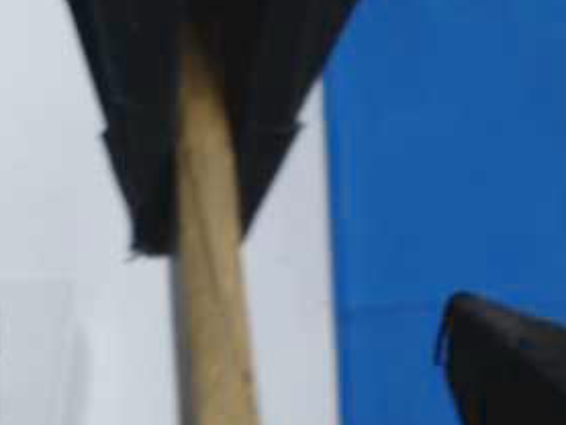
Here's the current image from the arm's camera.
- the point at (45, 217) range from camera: 0.45 m
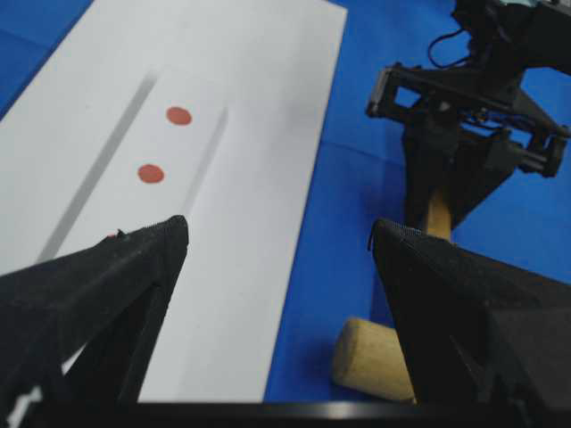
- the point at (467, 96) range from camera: 0.38 m
